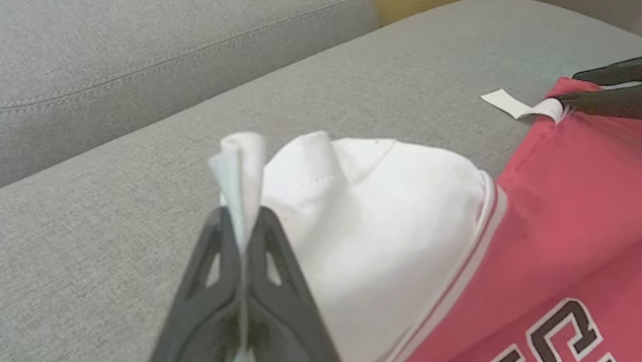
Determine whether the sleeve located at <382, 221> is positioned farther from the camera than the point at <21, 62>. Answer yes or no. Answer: no
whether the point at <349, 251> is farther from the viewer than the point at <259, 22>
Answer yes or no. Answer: no
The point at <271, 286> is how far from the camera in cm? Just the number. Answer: 8.0
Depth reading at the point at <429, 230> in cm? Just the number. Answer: 14.6
